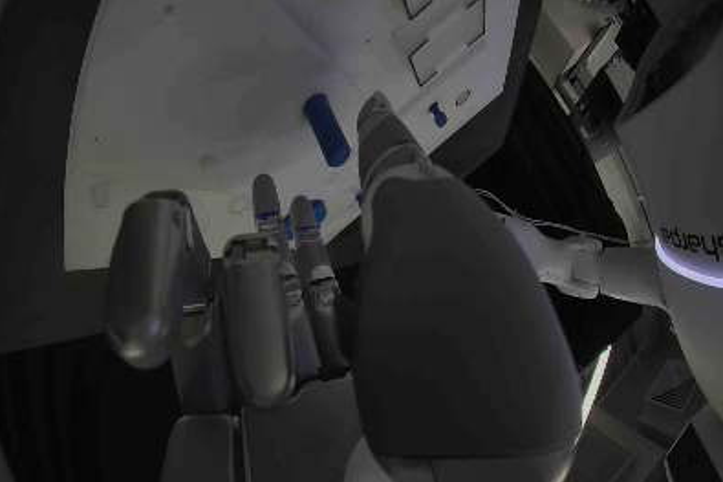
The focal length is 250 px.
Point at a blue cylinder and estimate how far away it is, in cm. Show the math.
Position in the image: (319, 114)
Edge pixels: (312, 98), (342, 163)
Size in the image = √((342 - 312)² + (163 - 98)²) = 72 px
Actual size ≈ 3.9 cm
Depth = focal length × actual size / size in the image = 250 × 3.9 / 72 = 13.5 cm
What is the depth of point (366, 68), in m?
0.16
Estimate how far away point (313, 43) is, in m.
0.11
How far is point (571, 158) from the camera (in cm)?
102.4
